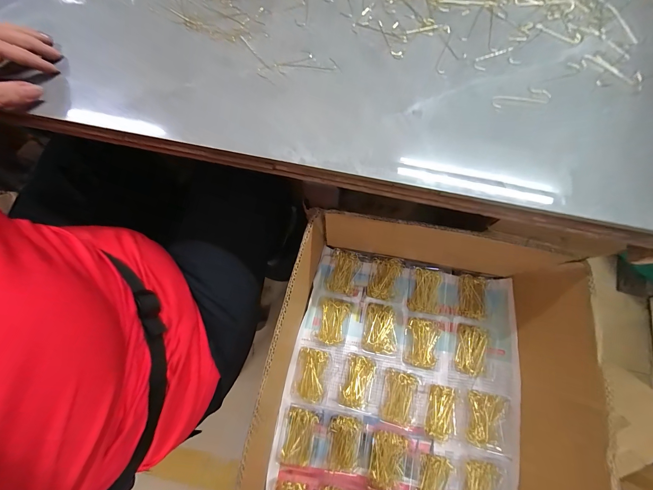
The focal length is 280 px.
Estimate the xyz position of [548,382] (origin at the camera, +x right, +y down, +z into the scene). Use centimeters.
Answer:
(28.1, 17.4, 35.1)

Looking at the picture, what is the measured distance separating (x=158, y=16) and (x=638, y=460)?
4.113 feet

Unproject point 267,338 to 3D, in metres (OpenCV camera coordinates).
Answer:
(-0.205, 0.328, 0.969)

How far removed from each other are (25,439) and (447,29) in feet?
1.588

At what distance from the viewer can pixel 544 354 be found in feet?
1.191

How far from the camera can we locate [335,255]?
0.495 metres

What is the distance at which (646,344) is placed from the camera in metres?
0.972

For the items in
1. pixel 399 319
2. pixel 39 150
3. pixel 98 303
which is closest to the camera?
pixel 98 303

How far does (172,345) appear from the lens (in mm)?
333

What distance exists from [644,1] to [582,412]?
0.478 m

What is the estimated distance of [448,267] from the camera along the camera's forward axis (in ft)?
1.538

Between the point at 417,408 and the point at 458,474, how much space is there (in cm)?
10.7

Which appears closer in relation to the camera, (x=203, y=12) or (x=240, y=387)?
(x=203, y=12)

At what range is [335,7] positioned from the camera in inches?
12.71

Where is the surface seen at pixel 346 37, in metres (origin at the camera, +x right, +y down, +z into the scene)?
(0.023, -0.233, 0.314)

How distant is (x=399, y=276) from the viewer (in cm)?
47.4

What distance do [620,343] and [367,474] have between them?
3.755ft

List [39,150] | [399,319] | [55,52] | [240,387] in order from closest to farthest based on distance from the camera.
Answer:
1. [55,52]
2. [399,319]
3. [39,150]
4. [240,387]

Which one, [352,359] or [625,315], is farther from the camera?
[625,315]

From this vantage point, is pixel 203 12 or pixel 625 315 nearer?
pixel 203 12

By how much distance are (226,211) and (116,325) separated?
2.115ft

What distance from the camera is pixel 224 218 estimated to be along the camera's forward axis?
0.842 meters

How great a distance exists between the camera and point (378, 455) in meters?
0.399
